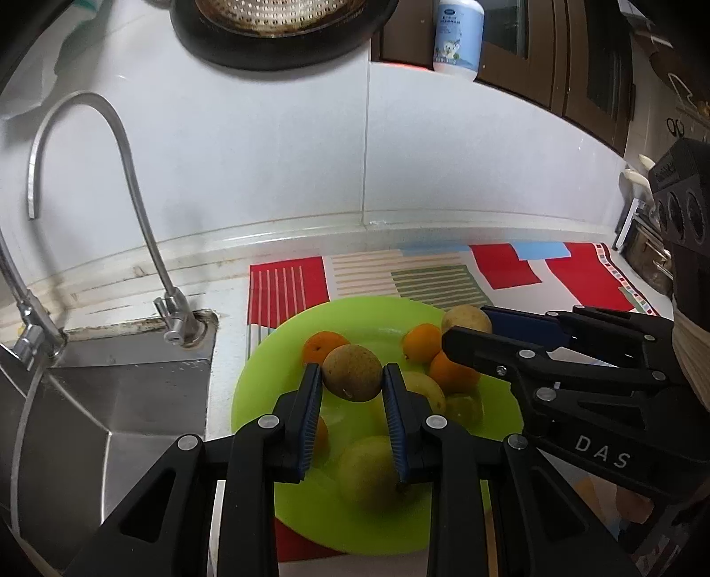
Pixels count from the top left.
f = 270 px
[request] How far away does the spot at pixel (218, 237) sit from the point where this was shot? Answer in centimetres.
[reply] It's 30.1 cm away.
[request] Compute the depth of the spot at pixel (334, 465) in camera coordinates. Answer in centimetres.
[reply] Estimated at 16.0 cm.
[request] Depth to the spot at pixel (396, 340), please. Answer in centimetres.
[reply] Its depth is about 24.2 cm.
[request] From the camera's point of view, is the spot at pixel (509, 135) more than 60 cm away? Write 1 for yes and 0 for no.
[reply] 0
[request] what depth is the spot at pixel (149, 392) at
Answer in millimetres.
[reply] Depth: 215 mm.
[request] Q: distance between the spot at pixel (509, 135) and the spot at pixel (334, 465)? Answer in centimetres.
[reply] About 43.3 cm apart.
